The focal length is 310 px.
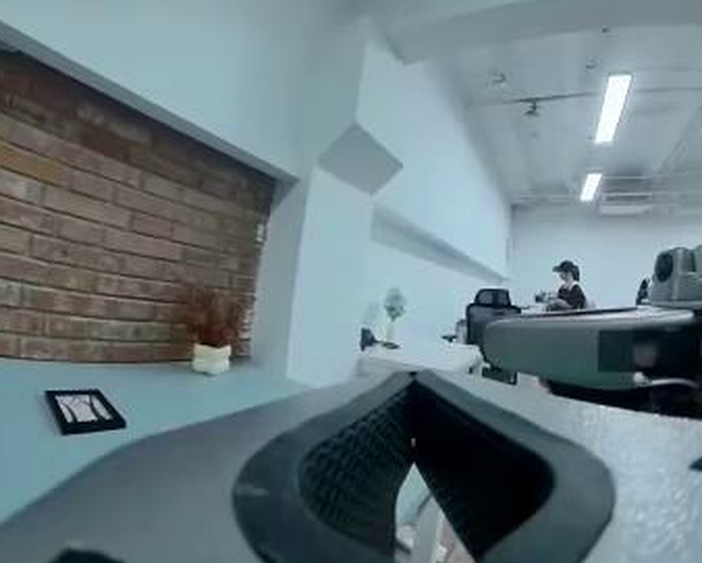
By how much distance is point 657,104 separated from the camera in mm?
2066

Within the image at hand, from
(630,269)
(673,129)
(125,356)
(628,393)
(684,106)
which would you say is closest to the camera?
(628,393)

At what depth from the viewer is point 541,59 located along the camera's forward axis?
2005mm

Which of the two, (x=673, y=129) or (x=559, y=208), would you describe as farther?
(x=559, y=208)

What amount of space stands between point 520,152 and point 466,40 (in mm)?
3181

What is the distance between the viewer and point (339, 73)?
107.0cm

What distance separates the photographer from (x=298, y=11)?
965 mm

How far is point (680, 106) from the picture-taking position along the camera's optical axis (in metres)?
1.955

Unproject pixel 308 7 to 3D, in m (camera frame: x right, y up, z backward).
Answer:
(-0.222, 1.104, -0.999)

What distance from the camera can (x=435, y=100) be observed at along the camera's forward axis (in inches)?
84.47

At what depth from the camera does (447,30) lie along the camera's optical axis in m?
1.019

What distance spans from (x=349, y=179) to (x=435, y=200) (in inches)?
43.88

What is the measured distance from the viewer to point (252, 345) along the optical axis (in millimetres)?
1180

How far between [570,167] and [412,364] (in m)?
4.267

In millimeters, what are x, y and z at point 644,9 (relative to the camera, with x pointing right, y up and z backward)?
(1068, 976, -566)

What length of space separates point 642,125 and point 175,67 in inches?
176.94

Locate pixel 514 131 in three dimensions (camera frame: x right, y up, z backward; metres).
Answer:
(1.951, 1.778, -3.161)

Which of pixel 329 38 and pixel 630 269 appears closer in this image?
pixel 329 38

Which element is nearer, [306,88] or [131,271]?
[131,271]

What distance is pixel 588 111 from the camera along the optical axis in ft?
8.135

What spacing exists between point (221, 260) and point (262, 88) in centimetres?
59.7

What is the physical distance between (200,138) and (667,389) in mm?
1073

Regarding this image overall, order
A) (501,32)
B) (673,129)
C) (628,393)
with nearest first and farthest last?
1. (628,393)
2. (501,32)
3. (673,129)
